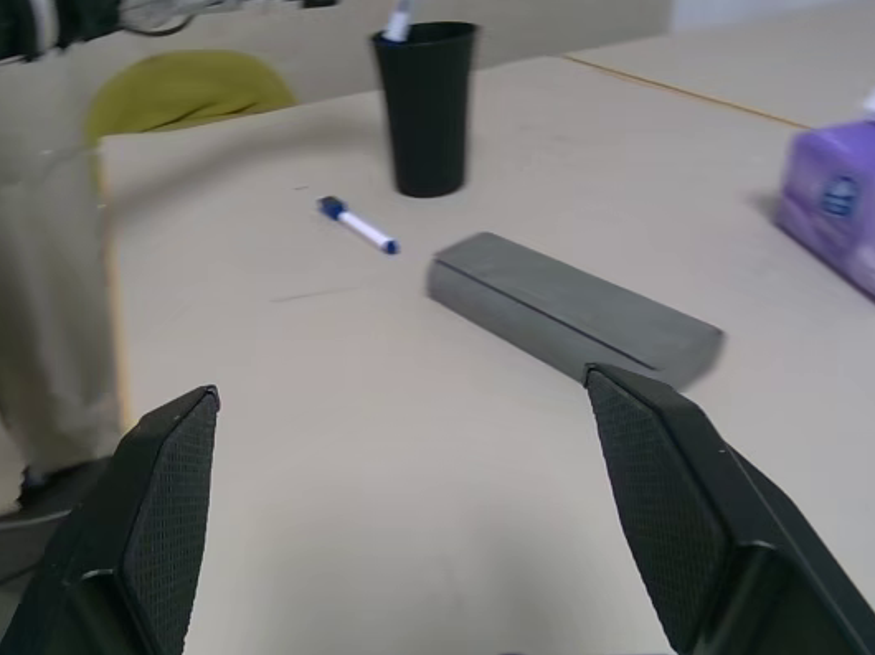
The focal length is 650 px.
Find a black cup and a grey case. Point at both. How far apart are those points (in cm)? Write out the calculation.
Black cup: pixel (431, 108), depth ≈ 48.2 cm
Grey case: pixel (573, 311), depth ≈ 33.0 cm
Gap in the image plane ≈ 17.3 cm
Depth gap = 48.2 - 33.0 = 15.2 cm
Straight-line distance = sqrt(gap in the image plane^2 + depth gap^2) = sqrt(17.3^2 + 15.2^2) = 23.0 cm
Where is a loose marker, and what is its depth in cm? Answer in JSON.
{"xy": [357, 230], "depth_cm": 48.8}
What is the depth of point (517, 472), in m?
0.284
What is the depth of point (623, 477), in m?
0.114
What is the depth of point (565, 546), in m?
0.250
